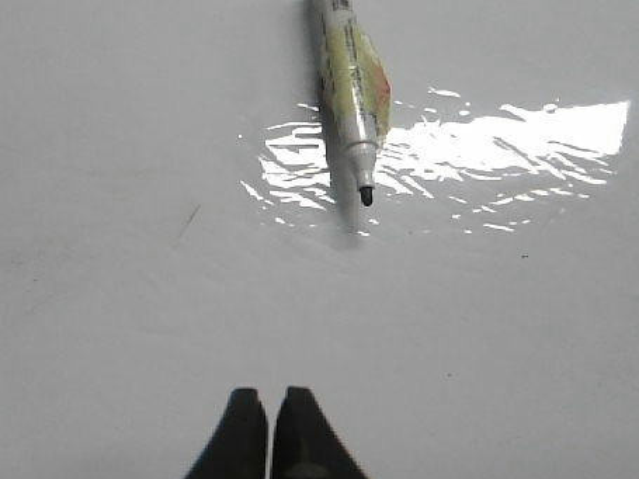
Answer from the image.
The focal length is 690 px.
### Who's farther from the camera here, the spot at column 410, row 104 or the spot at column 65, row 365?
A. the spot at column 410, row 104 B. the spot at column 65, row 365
A. the spot at column 410, row 104

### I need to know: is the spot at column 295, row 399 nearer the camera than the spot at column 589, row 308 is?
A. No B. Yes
B. Yes

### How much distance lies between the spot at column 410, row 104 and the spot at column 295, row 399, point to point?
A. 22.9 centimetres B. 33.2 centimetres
A. 22.9 centimetres

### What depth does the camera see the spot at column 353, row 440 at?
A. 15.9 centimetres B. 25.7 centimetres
B. 25.7 centimetres

